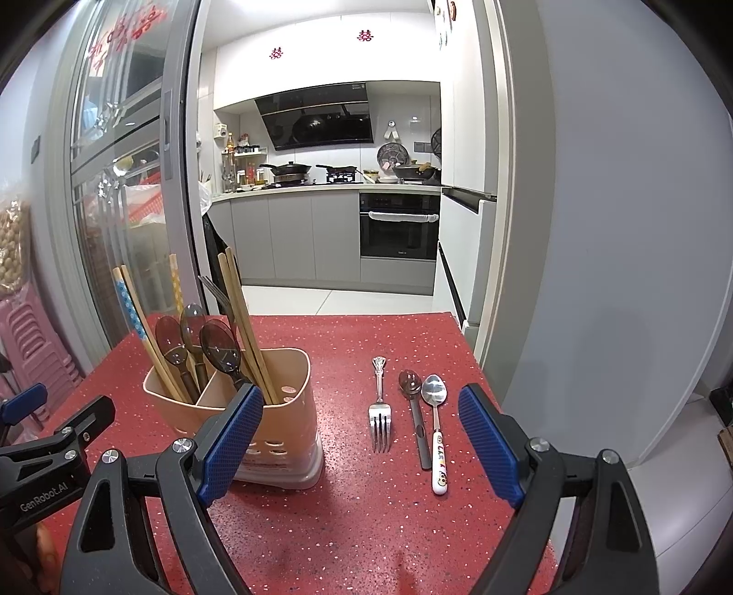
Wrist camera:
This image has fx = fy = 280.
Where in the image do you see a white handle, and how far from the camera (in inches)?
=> (438,430), 11.8 inches
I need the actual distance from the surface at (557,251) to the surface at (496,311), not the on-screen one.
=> About 5.5 inches
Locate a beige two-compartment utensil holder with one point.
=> (284,412)
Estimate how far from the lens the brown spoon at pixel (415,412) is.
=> About 13.1 inches
